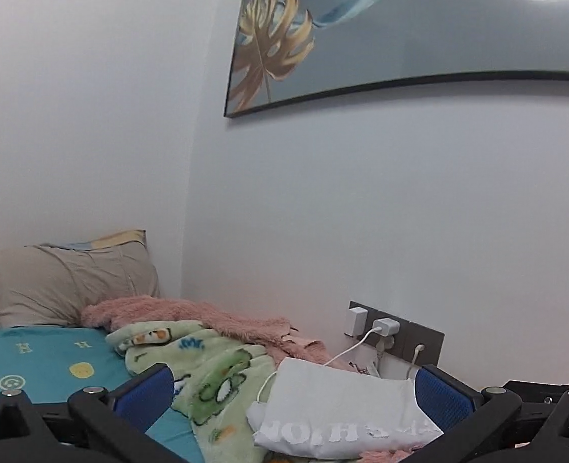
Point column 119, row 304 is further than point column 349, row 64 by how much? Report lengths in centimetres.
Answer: 21.1 centimetres
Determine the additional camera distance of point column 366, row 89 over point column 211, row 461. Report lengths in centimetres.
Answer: 32.9 centimetres
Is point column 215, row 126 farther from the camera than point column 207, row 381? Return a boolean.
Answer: true
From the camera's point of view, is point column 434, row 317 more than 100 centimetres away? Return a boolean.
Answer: false
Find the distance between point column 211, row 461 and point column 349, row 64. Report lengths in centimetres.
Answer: 91.1 centimetres
